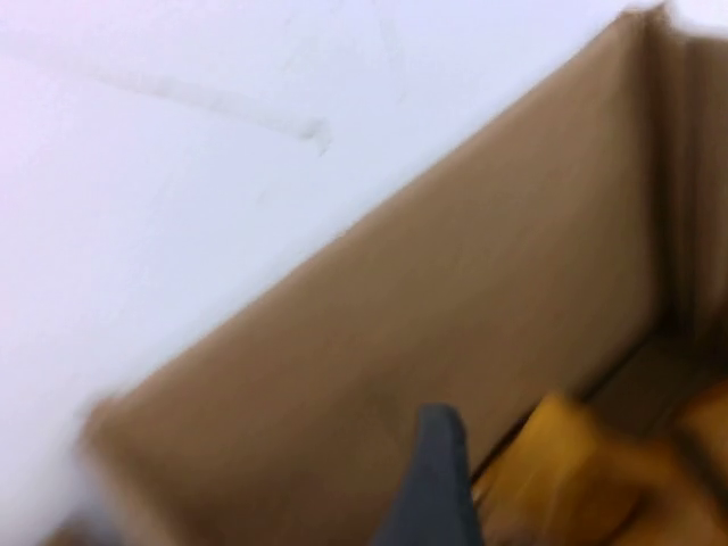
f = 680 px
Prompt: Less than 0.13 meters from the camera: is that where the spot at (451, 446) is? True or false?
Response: True.

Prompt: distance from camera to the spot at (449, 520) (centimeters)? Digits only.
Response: 8

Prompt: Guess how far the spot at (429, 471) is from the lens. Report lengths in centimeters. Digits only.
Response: 9

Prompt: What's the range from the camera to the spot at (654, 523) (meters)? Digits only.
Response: 0.30

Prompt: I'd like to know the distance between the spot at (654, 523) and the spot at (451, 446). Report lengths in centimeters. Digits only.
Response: 25

